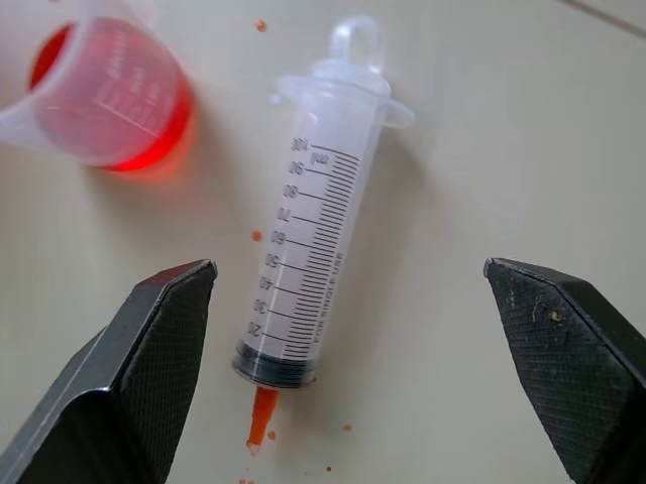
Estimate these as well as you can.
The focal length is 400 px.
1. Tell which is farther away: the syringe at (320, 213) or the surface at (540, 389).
syringe at (320, 213)
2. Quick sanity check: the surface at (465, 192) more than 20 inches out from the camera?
No
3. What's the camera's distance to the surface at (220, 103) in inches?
7.4
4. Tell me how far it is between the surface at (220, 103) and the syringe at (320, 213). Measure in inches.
3.0
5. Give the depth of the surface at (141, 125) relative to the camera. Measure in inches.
6.4
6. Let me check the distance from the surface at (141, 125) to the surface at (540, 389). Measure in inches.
6.4
